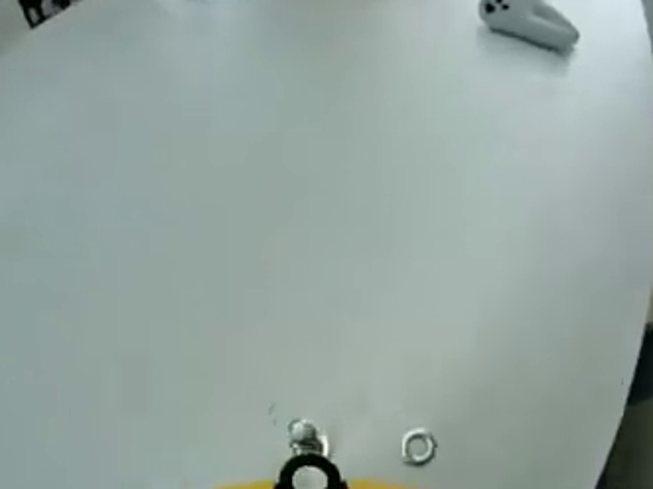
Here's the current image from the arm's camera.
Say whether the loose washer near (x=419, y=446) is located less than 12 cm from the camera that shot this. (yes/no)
no
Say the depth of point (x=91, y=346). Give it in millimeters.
The z-distance from the camera to point (x=91, y=346) is 243 mm.
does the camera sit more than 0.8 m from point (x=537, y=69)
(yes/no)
no
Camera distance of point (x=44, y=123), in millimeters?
Seen from the camera, point (x=44, y=123) lies at a depth of 425 mm.
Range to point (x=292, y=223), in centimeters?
The depth of point (x=292, y=223) is 29.3 cm.
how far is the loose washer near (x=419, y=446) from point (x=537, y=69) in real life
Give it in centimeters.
A straight line from point (x=537, y=69) to the loose washer near (x=419, y=446) would be 43.9 cm long.
